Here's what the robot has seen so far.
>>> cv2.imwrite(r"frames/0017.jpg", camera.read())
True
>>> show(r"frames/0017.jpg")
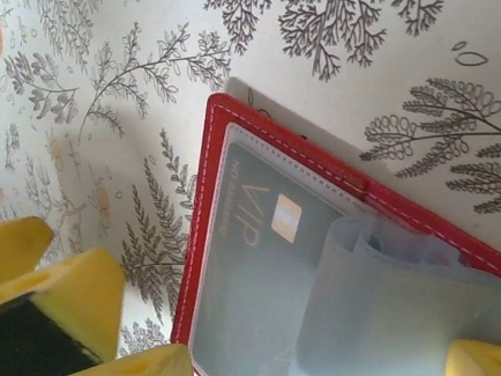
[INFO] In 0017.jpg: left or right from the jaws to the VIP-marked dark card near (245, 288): left
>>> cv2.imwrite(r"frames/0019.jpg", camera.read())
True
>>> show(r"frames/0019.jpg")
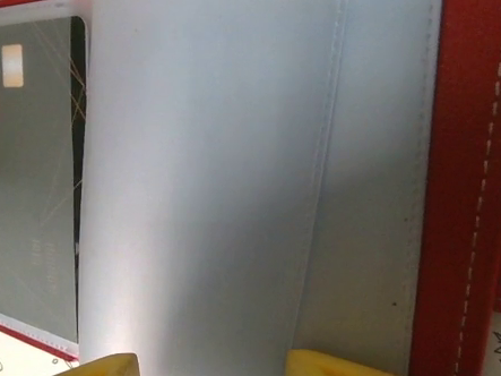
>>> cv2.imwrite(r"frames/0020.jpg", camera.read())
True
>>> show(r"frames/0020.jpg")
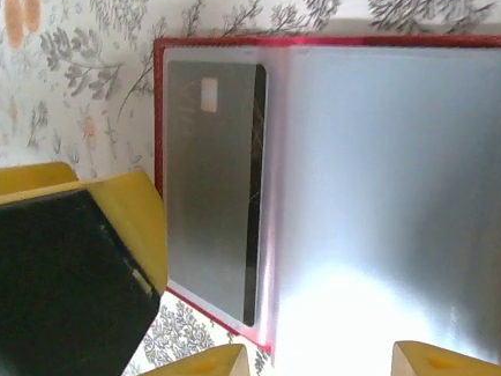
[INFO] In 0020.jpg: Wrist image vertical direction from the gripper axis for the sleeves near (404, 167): up
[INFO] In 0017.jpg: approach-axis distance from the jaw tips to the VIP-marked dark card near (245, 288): 1.8 inches
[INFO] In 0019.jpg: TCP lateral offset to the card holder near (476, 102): right: 1.7 inches
